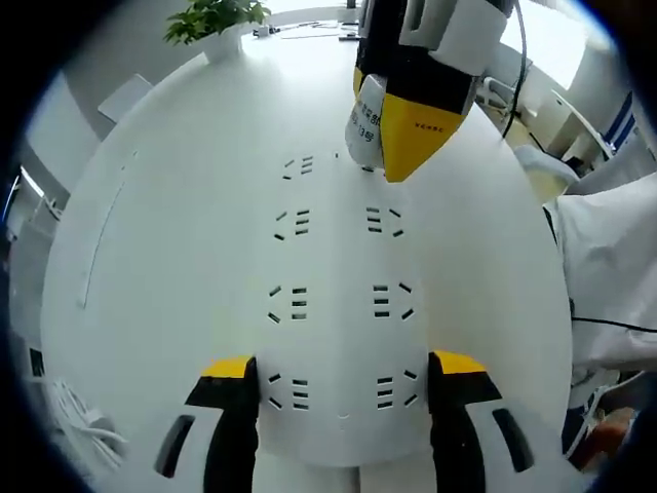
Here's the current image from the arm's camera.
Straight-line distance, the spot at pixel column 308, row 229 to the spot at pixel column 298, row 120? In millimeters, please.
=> 161
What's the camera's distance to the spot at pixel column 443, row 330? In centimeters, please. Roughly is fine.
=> 12
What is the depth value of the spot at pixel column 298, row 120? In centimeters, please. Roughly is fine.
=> 20
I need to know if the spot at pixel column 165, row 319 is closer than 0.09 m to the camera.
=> no
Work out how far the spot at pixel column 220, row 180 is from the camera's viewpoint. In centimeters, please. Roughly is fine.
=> 17
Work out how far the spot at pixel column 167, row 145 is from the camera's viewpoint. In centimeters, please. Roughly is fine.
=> 21
